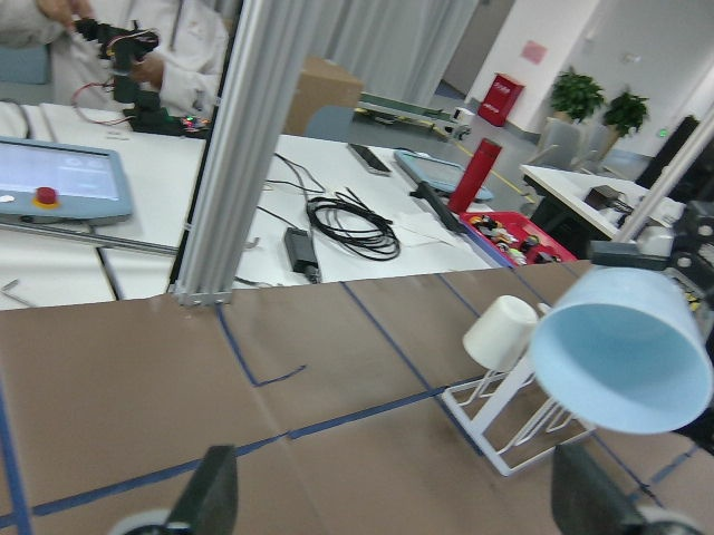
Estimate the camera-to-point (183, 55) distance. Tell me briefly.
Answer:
The camera is 1216 millimeters from point (183, 55).
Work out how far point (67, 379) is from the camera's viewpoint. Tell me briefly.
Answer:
It's roughly 492 millimeters from the lens.
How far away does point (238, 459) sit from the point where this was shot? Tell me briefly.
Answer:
It's roughly 500 millimeters from the lens.
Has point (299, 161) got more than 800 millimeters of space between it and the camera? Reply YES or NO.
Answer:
YES.
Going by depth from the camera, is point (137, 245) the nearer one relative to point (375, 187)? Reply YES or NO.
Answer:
YES.
